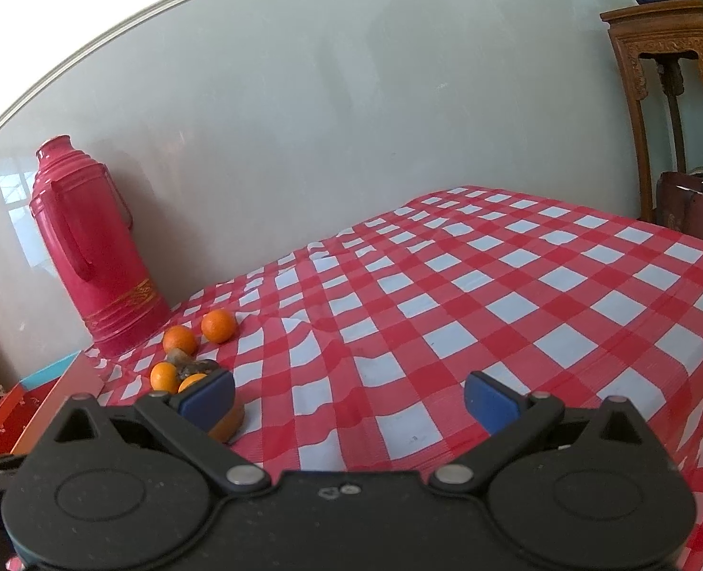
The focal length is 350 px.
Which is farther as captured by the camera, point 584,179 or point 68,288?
point 584,179

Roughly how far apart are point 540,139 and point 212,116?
667 mm

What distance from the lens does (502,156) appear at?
65.0 cm

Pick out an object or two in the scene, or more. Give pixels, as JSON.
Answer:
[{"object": "carved wooden stand", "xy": [676, 118]}]

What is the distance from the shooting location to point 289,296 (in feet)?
1.424

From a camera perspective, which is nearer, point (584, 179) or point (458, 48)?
point (458, 48)

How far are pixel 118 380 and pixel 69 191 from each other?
0.908 ft

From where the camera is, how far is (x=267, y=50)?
50.4 cm

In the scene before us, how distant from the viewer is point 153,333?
0.486 m

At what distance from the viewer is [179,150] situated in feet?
1.732

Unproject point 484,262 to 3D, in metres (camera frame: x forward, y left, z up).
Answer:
(0.333, -0.132, 0.023)

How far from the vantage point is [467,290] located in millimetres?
298

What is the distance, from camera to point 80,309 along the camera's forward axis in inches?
17.10

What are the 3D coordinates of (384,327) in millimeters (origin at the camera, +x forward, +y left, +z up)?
(295, -28, -35)

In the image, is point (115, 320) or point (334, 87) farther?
point (334, 87)

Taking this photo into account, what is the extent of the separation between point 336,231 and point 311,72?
29.3 cm

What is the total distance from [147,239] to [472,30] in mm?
752

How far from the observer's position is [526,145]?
652 mm
